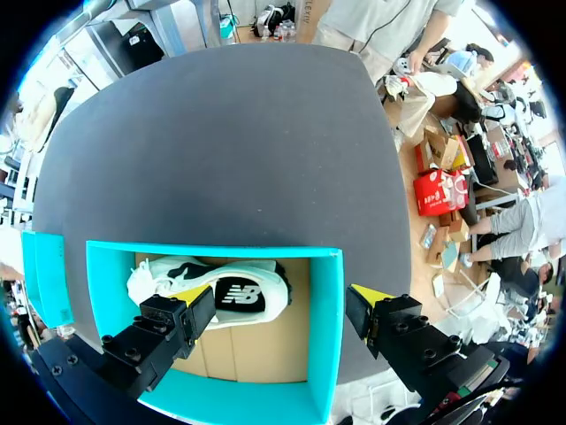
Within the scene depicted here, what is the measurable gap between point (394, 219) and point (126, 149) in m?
0.668

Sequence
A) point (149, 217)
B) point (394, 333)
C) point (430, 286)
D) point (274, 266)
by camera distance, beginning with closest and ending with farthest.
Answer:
point (394, 333), point (274, 266), point (149, 217), point (430, 286)

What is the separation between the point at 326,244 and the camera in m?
0.332

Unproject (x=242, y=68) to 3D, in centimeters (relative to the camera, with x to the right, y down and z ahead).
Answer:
(-10.7, -40.8, 39.0)

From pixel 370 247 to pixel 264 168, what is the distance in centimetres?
25.6

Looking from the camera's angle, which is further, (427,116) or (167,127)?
(427,116)

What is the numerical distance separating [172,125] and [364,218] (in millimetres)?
479

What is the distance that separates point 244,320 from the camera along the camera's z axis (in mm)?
214

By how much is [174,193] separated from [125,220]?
0.149m

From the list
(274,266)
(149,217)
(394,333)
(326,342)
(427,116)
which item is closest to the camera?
(394,333)

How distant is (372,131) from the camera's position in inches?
14.96

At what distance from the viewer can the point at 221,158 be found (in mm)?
345

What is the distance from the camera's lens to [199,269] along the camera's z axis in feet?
0.811

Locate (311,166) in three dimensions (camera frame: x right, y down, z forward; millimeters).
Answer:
(59, -99, 354)

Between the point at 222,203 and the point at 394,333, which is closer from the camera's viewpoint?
the point at 394,333

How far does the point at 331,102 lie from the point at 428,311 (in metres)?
1.694

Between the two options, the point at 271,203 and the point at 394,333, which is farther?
the point at 271,203

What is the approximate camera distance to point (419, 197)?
1133 mm

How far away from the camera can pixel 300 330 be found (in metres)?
0.302

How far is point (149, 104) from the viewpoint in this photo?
359mm

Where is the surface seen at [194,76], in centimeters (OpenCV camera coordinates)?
(-25.0, -39.9, 37.9)

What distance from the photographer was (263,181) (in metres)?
0.343

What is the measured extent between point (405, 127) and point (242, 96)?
1.247 meters
